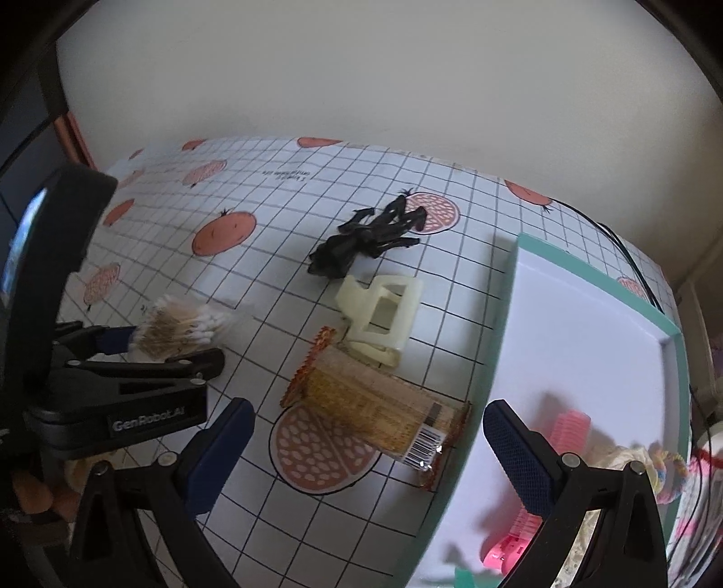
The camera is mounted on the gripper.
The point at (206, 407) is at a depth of 0.10 metres.
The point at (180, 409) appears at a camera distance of 0.09 metres.
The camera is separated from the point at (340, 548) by 0.11 metres.
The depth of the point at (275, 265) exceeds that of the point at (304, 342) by 0.03 metres.
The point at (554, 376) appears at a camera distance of 0.16 metres.
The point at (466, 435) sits 0.13 metres from the camera.
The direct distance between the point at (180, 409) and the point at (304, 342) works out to 0.10 metres.
